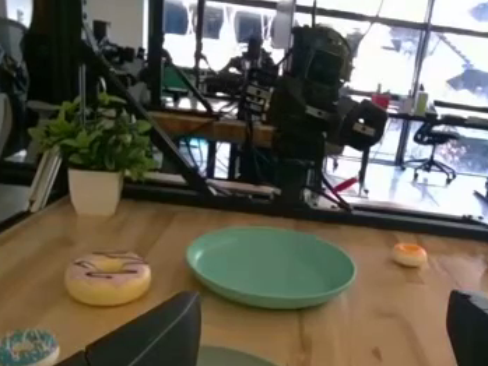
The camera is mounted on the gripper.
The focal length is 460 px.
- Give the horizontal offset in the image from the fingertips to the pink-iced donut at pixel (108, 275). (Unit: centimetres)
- 18.7 cm left
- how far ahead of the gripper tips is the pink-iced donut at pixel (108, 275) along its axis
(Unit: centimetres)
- approx. 30.0 cm
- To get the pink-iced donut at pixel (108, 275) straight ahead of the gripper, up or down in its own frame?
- down
